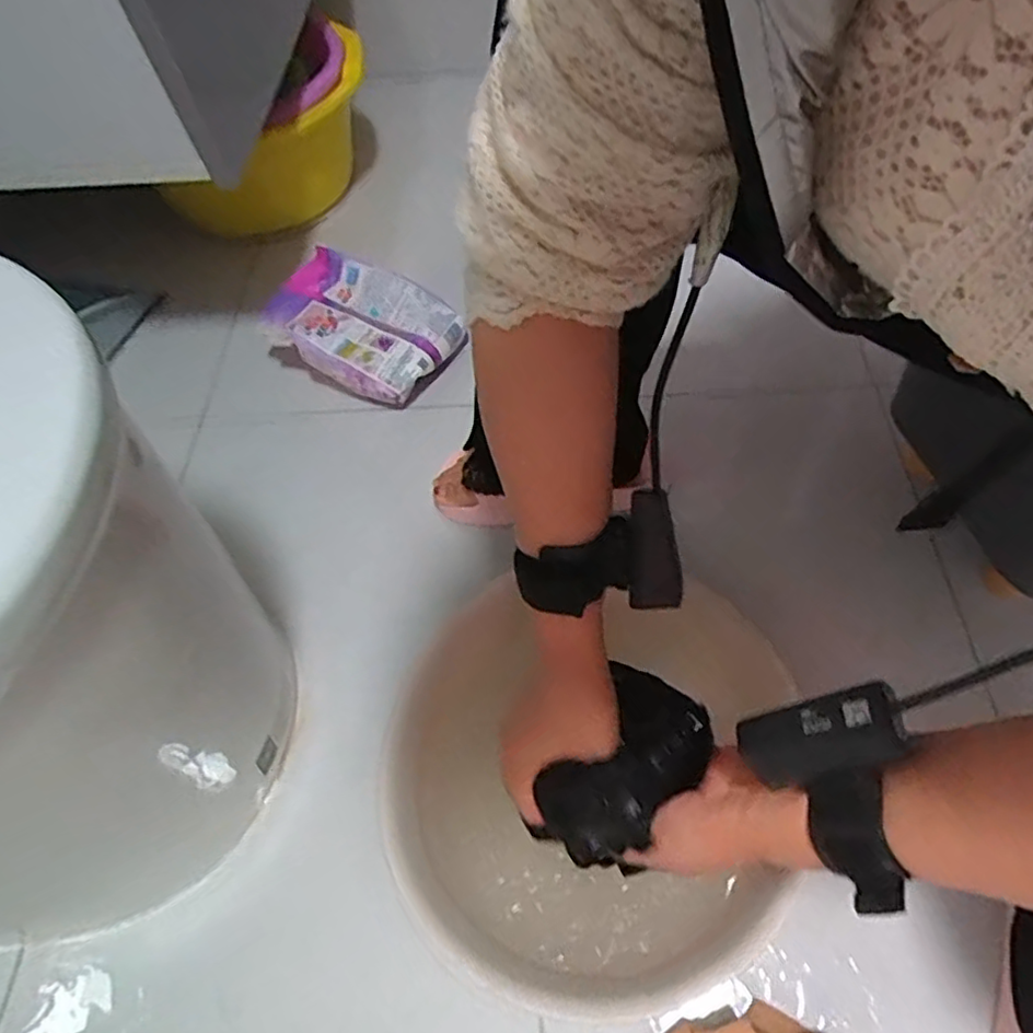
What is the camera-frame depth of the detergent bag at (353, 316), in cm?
79.8
